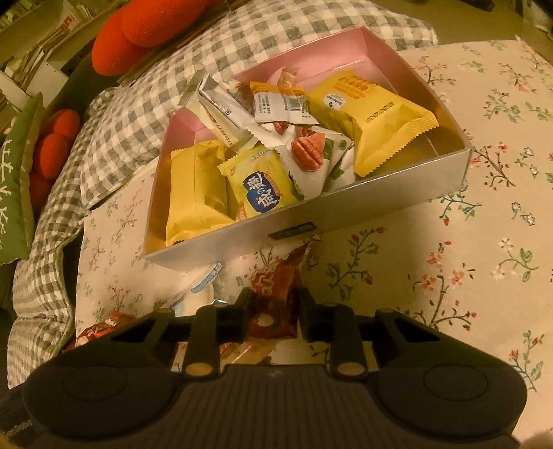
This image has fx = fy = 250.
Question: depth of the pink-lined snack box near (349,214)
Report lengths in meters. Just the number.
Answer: 0.158

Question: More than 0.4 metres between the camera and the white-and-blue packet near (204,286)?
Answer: no

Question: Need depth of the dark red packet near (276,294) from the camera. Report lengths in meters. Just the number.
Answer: 0.131

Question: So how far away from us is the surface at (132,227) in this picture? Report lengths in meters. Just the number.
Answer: 0.294

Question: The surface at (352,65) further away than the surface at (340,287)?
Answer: yes

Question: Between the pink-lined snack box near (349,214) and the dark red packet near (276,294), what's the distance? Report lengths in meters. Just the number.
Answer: 0.069

